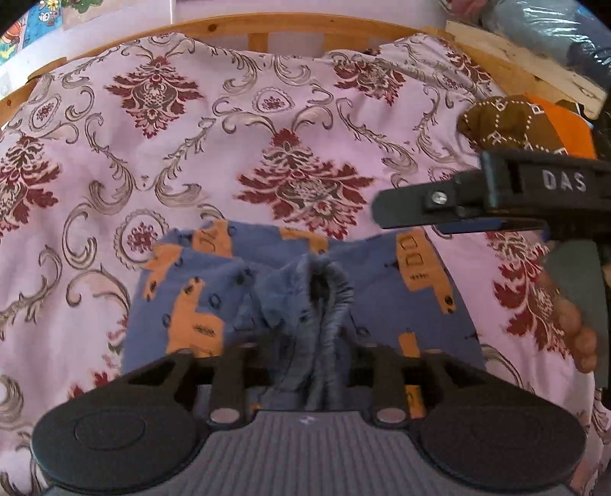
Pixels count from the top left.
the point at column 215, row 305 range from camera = 175 millimeters
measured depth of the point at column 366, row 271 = 232 millimeters
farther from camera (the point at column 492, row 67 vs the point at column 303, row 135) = the point at column 492, row 67
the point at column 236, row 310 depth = 175 millimeters
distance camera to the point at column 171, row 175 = 319 millimeters
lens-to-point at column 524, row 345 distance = 205 millimeters
